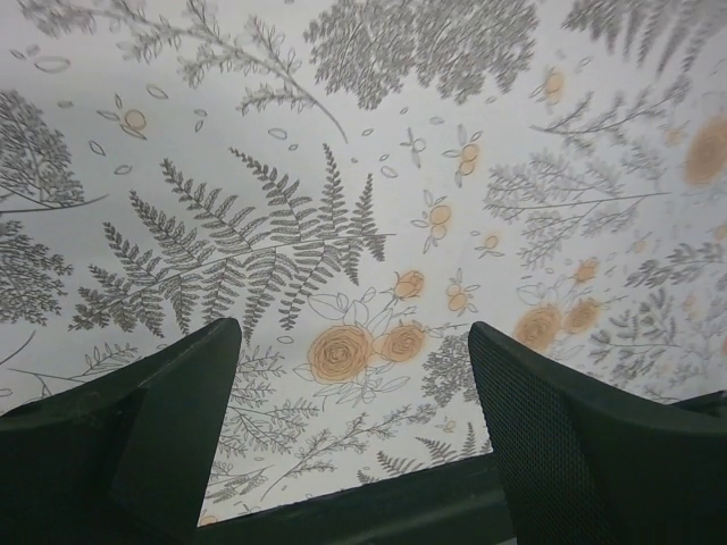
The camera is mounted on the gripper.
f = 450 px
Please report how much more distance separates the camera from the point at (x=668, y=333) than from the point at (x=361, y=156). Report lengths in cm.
15.6 cm
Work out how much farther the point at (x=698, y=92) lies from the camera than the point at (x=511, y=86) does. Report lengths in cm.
4.7 cm
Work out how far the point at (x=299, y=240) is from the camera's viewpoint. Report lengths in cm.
22.5 cm
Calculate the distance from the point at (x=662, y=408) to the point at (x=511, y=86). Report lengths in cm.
19.8 cm
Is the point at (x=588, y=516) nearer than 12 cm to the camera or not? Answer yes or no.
yes
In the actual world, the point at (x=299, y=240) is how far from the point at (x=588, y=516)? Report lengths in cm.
17.6 cm
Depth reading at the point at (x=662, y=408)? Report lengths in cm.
8.0 cm
